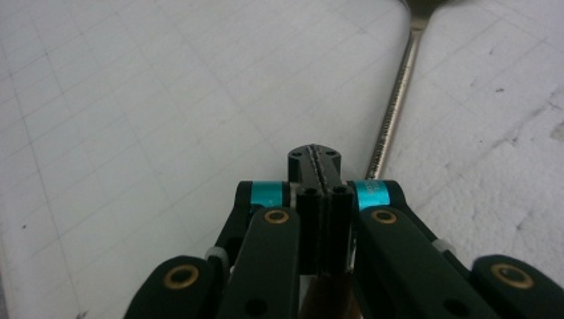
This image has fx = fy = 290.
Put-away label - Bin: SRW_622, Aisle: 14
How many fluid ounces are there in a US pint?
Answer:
16 fluid ounces
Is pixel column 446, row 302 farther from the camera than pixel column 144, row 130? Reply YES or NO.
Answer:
NO
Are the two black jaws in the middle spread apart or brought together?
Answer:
Brought together
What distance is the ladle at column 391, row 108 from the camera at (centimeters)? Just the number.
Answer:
12.1
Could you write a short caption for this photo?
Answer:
A black robotic gripper with teal bands hovers over a long metal utensil on a pale, scuffed surface.
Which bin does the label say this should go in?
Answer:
The label says it should go in bin SRW_622.
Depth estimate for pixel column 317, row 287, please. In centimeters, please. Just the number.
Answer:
8.3
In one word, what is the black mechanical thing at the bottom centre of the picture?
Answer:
Gripper
